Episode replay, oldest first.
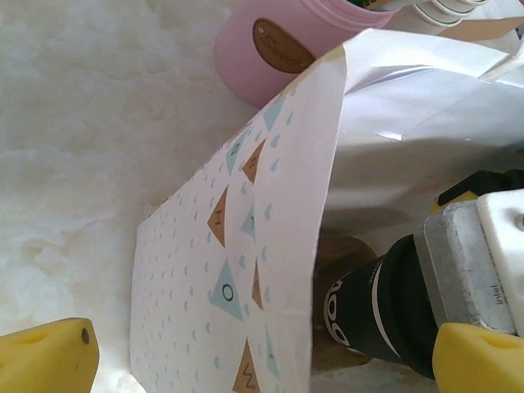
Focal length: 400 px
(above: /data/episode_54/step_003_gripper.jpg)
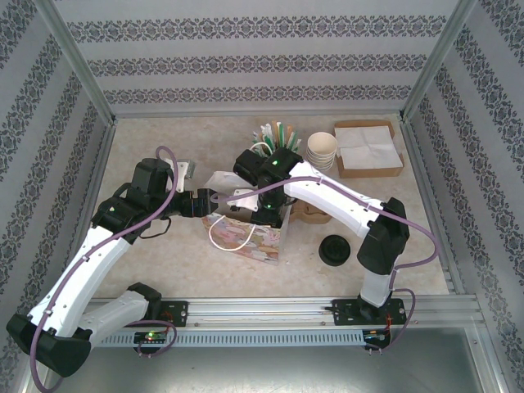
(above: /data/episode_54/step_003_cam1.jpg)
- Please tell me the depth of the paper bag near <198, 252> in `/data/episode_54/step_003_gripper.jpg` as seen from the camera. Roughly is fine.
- 176 mm.
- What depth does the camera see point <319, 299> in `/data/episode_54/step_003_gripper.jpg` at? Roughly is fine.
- 355 mm.
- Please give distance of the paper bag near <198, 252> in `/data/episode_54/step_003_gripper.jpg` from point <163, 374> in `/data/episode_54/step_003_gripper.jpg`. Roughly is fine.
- 80 mm.
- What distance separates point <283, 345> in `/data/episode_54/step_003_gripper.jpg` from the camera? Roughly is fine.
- 101 mm.
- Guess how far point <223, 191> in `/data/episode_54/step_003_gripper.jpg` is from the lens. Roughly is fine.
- 155 mm.
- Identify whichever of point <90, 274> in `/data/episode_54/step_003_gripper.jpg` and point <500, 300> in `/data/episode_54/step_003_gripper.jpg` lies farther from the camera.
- Point <90, 274> in `/data/episode_54/step_003_gripper.jpg`.
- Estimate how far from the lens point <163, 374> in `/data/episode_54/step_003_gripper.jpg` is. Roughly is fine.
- 210 mm.
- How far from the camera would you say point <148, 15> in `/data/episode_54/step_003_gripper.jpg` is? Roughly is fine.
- 370 mm.
